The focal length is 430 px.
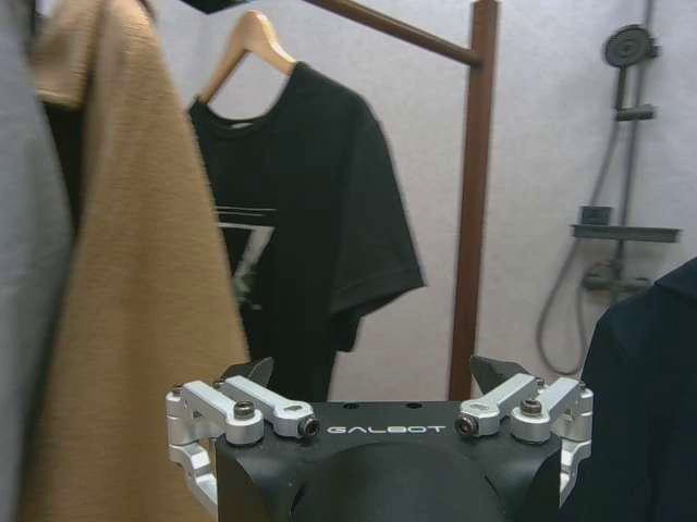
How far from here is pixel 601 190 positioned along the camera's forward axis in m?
1.423

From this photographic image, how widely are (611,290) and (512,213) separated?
1.369 ft

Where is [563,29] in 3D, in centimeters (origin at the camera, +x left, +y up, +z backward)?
(-72.8, 81.6, -145.0)

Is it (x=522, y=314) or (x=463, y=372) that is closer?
(x=463, y=372)

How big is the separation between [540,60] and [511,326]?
3.134 feet

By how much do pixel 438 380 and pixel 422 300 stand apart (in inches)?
12.87

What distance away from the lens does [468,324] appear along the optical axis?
967 mm

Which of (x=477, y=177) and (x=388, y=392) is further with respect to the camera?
(x=388, y=392)

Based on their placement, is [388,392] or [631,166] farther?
[388,392]

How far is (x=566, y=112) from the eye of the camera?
1460mm

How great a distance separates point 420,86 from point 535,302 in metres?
0.945

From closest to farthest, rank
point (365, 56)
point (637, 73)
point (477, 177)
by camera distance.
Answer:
1. point (477, 177)
2. point (637, 73)
3. point (365, 56)

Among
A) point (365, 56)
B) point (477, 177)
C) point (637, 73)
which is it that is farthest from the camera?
point (365, 56)

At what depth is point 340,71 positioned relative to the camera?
1.845 m

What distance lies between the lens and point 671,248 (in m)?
1.348

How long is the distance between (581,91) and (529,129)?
0.193m

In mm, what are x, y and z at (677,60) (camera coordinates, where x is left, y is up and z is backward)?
(-1009, 642, -1312)

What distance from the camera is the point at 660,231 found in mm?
1262

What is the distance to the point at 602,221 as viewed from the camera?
4.386ft

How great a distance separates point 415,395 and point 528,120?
1.148m

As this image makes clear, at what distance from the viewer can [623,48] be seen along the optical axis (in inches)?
47.60

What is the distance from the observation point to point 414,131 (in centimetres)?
172.2

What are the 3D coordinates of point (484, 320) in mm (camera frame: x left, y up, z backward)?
(-508, -199, -1631)
